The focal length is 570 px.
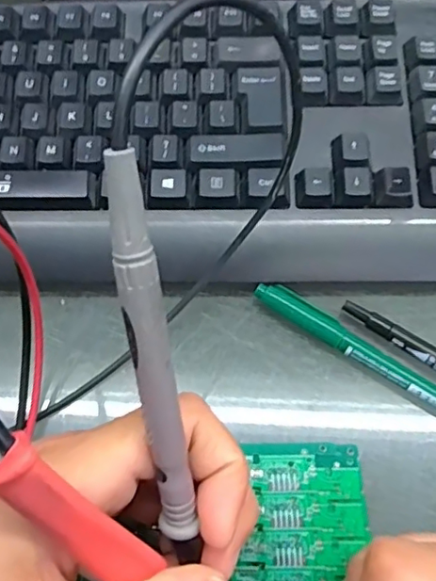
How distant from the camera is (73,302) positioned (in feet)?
0.947

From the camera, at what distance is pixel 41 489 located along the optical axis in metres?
0.125

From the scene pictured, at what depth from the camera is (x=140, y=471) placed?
0.156m

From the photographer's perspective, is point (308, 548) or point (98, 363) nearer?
point (308, 548)

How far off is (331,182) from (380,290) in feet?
0.201

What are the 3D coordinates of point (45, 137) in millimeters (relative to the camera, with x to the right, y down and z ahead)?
(-89, -78, 291)

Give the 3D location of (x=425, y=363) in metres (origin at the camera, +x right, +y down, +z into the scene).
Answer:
(0.096, 0.034, 0.273)

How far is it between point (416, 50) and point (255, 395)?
197mm

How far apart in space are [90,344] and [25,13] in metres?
0.186

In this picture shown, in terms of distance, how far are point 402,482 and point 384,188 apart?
138 millimetres

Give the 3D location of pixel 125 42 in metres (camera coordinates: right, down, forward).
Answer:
(-0.050, -0.130, 0.307)

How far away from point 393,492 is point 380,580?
0.106 meters

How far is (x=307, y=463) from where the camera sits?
218 mm

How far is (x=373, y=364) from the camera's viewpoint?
0.271 metres

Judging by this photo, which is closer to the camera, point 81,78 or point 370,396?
point 370,396

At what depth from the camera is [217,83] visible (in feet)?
0.988

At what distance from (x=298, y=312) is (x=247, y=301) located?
28 mm

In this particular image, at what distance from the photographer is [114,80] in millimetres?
302

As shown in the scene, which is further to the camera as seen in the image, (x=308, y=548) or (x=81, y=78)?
(x=81, y=78)

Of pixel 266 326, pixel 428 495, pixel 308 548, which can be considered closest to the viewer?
pixel 308 548

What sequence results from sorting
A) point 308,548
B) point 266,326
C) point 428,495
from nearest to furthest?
1. point 308,548
2. point 428,495
3. point 266,326

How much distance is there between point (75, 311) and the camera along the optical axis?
287 millimetres

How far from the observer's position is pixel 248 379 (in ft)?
0.897
